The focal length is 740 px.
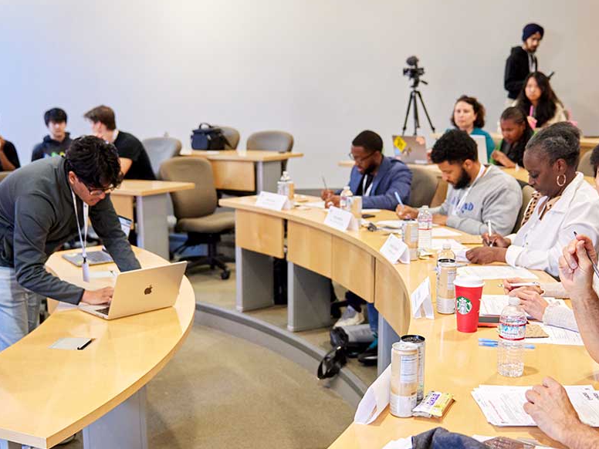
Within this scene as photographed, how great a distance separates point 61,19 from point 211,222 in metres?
4.00

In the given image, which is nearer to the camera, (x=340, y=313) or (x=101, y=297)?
(x=101, y=297)

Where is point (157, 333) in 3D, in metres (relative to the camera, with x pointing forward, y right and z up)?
(2.47, -0.48, -0.37)

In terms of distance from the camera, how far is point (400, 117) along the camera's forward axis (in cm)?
910

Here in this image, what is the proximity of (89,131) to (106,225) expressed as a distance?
5.80 m

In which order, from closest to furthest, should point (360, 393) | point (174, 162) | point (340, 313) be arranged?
point (360, 393) → point (340, 313) → point (174, 162)

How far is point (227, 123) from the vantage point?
29.0 ft

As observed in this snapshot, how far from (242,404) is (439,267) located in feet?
5.21

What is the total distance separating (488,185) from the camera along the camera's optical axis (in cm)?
384

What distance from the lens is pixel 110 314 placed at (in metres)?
2.60

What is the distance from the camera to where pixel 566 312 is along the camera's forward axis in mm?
2221

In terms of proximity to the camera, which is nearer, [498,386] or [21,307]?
[498,386]

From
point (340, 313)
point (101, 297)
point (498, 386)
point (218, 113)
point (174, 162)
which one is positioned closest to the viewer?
point (498, 386)

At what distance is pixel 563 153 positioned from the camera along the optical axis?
9.51 ft

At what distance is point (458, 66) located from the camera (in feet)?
29.6

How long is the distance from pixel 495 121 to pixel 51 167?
748 centimetres

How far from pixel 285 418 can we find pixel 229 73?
5997 mm

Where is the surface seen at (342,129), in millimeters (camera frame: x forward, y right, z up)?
(9031, 514, 1138)

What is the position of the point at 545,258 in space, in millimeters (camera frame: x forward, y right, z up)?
(2870, 939, -129)

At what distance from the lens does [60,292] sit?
2576 mm

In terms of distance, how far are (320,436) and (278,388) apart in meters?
0.62

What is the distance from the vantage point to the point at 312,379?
395 cm

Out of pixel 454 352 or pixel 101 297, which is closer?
pixel 454 352
